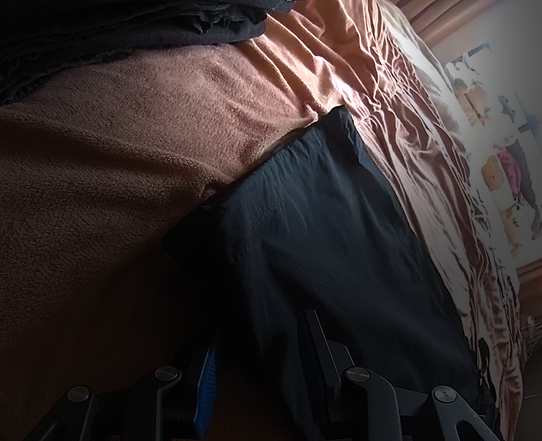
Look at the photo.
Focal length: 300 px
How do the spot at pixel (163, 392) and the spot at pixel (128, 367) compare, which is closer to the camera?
the spot at pixel (163, 392)
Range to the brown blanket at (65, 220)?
90 mm
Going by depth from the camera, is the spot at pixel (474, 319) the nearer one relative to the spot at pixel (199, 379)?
no
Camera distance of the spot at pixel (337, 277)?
175 mm
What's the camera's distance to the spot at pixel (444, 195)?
531 mm
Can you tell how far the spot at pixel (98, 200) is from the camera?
102 mm
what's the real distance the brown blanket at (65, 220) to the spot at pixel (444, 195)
619 mm
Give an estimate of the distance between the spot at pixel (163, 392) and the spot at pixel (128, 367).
31 mm
